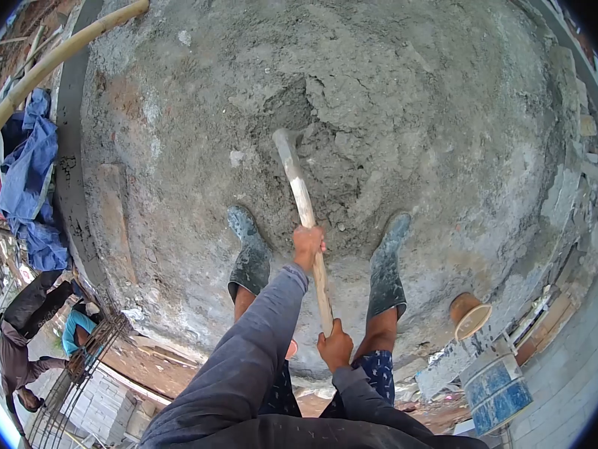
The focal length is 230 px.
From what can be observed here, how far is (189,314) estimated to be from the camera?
1324 millimetres

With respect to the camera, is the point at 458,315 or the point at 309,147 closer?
the point at 309,147

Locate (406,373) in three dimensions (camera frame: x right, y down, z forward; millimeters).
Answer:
(853, 1151, 1377)

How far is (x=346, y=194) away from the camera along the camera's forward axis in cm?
78.6

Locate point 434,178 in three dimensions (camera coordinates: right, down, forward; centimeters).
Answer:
(55.7, -19.1, 81.5)

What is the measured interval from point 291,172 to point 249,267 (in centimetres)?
36.7

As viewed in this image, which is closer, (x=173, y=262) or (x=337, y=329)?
(x=337, y=329)

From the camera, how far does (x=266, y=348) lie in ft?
1.051

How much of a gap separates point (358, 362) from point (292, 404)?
0.216 m

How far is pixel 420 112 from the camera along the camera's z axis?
2.036 feet

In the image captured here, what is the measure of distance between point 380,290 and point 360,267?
0.272 meters

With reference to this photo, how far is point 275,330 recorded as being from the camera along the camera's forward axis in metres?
0.370

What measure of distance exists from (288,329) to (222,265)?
802 millimetres

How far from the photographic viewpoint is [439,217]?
894 mm

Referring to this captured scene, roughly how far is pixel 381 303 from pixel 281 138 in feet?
2.012

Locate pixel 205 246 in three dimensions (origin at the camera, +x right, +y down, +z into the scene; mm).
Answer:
(-453, 107, 1049)

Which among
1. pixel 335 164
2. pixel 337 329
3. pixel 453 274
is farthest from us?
pixel 453 274

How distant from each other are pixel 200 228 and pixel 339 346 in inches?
31.12

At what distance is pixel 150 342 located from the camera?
4.983 feet

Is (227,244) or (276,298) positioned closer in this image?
(276,298)

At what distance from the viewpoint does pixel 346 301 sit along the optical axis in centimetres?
112.7

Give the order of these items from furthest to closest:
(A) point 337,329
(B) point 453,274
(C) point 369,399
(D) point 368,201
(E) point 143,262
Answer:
(E) point 143,262 > (B) point 453,274 > (D) point 368,201 > (A) point 337,329 > (C) point 369,399

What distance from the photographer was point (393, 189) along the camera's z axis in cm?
80.7
